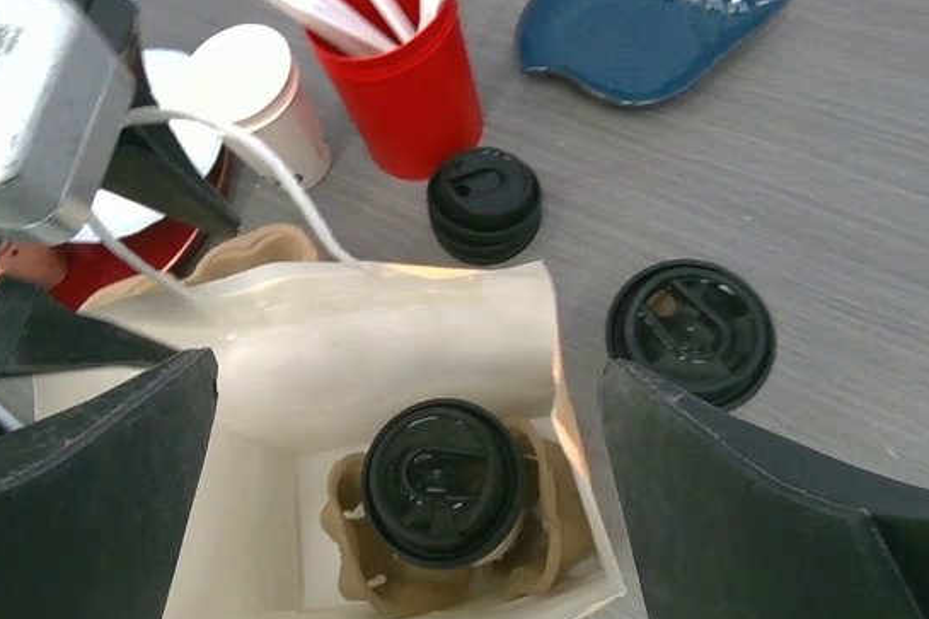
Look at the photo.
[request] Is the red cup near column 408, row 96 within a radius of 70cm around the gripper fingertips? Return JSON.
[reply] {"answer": true}
